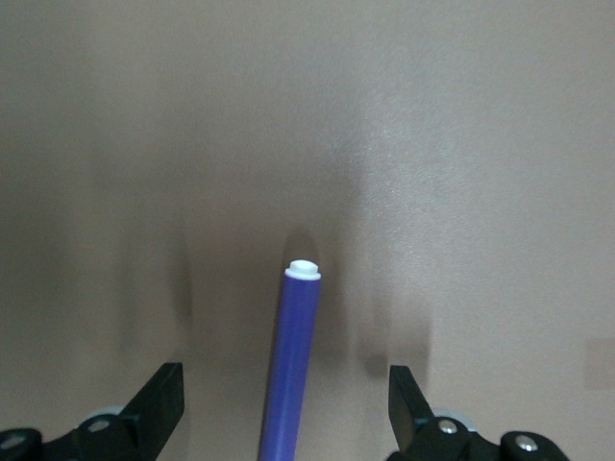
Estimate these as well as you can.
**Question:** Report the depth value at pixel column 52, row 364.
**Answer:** 16 cm

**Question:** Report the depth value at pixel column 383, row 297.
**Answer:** 16 cm

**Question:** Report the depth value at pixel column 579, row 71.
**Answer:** 15 cm

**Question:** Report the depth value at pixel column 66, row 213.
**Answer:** 16 cm

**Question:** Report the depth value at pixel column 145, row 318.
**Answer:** 16 cm

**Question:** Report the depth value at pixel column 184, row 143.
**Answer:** 16 cm

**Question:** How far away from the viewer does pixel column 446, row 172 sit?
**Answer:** 15 cm

